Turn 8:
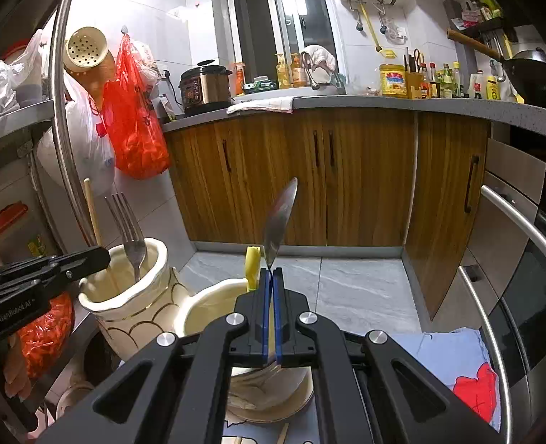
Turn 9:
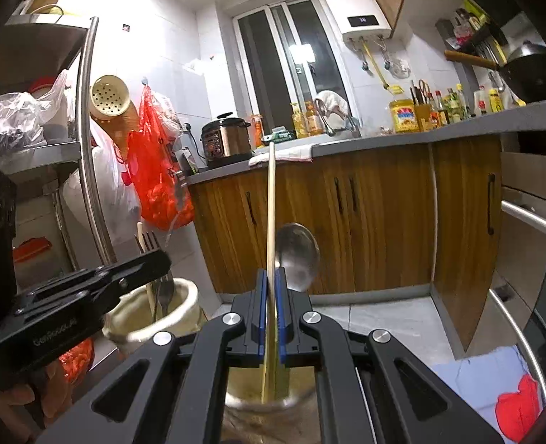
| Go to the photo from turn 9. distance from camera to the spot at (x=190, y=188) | 110.0 centimeters. |
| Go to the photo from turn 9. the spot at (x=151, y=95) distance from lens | 81.8 centimeters. |
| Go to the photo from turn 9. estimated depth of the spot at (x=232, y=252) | 113.3 centimeters. |
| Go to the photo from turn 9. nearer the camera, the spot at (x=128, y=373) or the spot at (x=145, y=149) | The spot at (x=128, y=373). |
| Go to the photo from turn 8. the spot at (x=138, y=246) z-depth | 15.8 centimeters. |
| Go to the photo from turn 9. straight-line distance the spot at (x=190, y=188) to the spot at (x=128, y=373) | 114.6 centimeters. |
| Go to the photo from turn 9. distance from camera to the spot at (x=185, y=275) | 104.8 centimeters. |
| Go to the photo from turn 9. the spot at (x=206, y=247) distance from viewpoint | 117.8 centimeters. |
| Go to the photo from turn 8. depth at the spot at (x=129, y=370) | 4.6 centimeters. |
